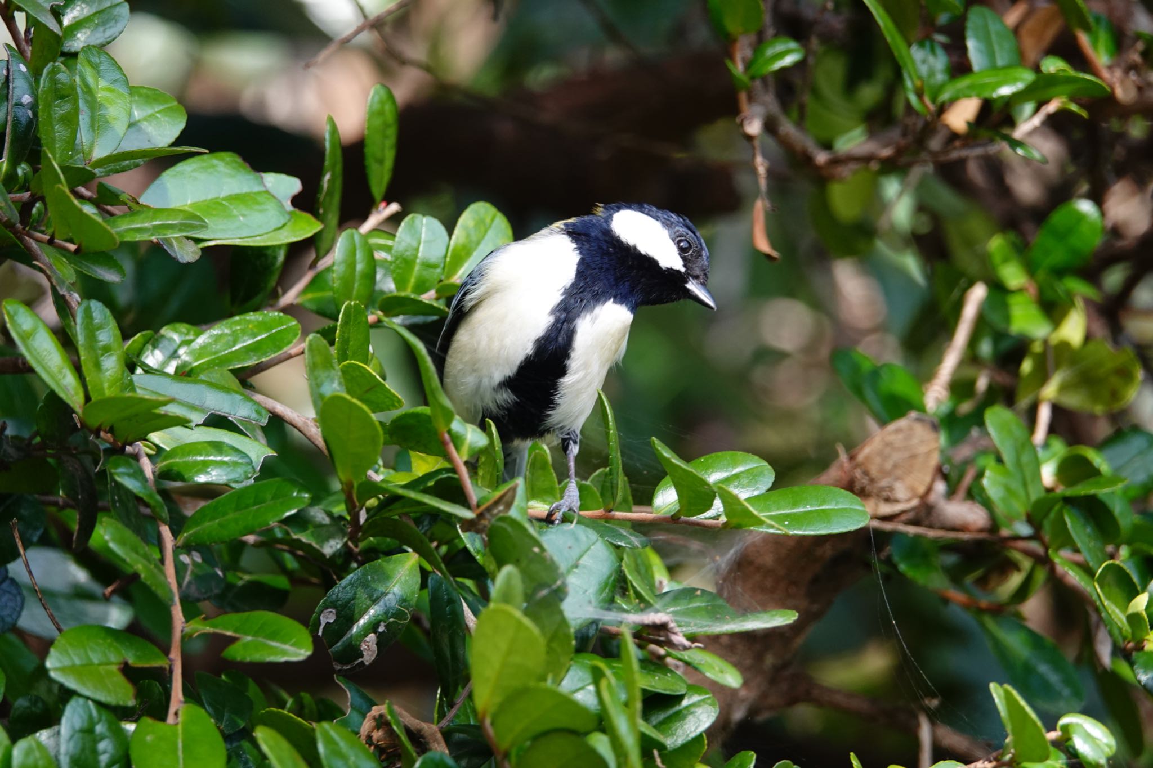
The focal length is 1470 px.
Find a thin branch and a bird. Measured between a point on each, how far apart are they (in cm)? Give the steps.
Thin branch: pixel (956, 347), depth ≈ 42.0 cm
Bird: pixel (561, 323), depth ≈ 38.7 cm
Difference in the image plane ≈ 11.3 cm
Depth difference = 42.0 - 38.7 = 3.3 cm
Total distance = √(difference in the image plane² + depth difference²) = √(11.3² + 3.3²) = 11.8 cm
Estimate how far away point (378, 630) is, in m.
0.291
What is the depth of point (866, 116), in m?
0.463
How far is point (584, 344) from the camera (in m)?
0.389
